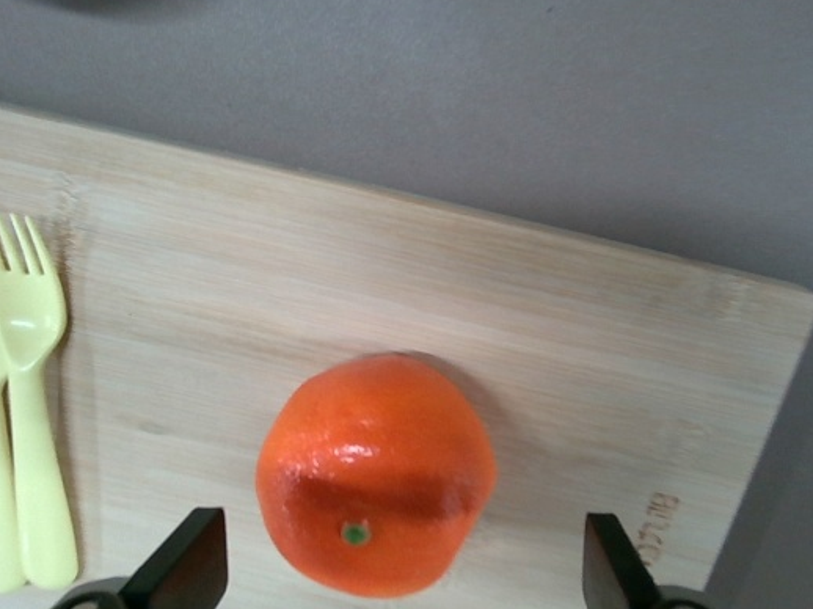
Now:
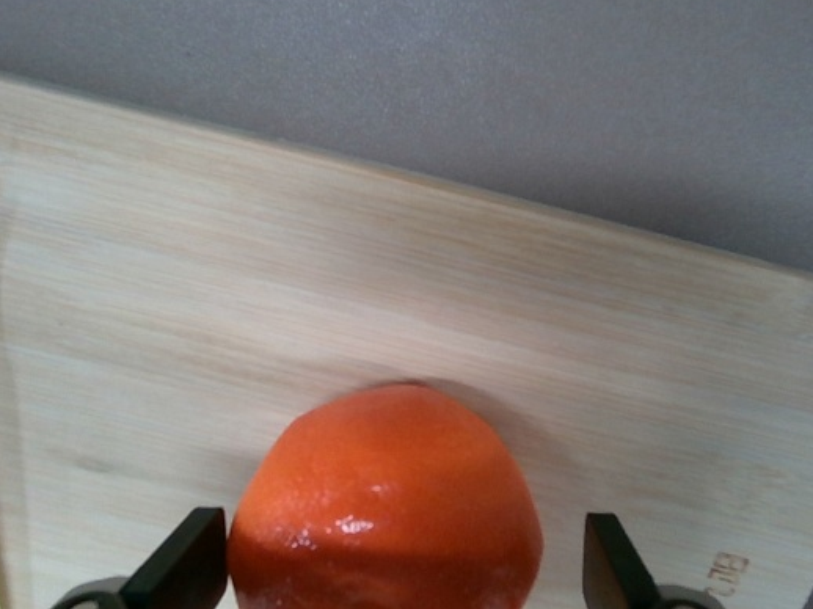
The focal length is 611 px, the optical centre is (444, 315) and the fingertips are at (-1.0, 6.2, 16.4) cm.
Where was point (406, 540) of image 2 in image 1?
[387, 460]
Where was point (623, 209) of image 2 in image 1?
[568, 218]
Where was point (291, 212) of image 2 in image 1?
[309, 224]
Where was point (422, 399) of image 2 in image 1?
[402, 364]
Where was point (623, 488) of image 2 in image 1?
[573, 439]
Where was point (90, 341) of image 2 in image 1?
[153, 328]
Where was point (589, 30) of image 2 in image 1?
[536, 82]
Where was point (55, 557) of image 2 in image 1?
[120, 506]
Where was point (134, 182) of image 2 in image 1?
[189, 204]
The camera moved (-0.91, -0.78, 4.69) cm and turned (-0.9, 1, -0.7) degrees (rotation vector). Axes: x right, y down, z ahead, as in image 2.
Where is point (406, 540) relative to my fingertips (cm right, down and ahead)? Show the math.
Match in image 1: (387, 460)
Lens distortion: small
With the camera's turn undone = (387, 460) rotated by (0.9, -1, 0.7) degrees = (375, 449)
Disparity in y = 449 - 540 = -91 px
Pixels from centre = 449 - 315 = 134 px
Depth = (focal length * move down - pixels from centre * move ahead) / disparity = (611 * (-0.78) - 134 * 4.69) / (-91) = (-476.58 - 628.46) / (-91) = -1105.04 / (-91) = 12.1 cm
Right of the camera = (x - centre x) * depth / focal length = (406 - 444) * 12.1 / 611 = -0.8 cm
Down from the camera = (y - centre y) * depth / focal length = (540 - 315) * 12.1 / 611 = 4.5 cm
From the fingertips = (right, down, depth) - fingertips = (-0.8, 4.5, 12.1) - (-1.0, 6.2, 16.4) = (0.2, -1.7, -4.3) cm
Would closing now pinch that exact spot? no
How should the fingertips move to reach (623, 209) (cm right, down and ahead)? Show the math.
Match in image 1: (568, 218)
Lens distortion: small
With the camera's turn undone = (568, 218) rotated by (0.9, -1, 0.7) degrees = (558, 210)
Disparity in x = 558 - 623 = -65 px
Pixels from centre = 558 - 444 = 114 px
Depth = (focal length * move right - pixels from centre * move ahead) / disparity = (611 * (-0.91) - 114 * 4.69) / (-65) = (-556.01 - 534.66) / (-65) = -1090.67 / (-65) = 16.8 cm
Right of the camera = (x - centre x) * depth / focal length = (623 - 444) * 16.8 / 611 = 4.9 cm
Down from the camera = (y - centre y) * depth / focal length = (209 - 315) * 16.8 / 611 = -2.9 cm
From the fingertips = (right, down, depth) - fingertips = (4.9, -2.9, 16.8) - (-1.0, 6.2, 16.4) = (5.9, -9.1, 0.4) cm
Would closing now pinch that exact spot? no
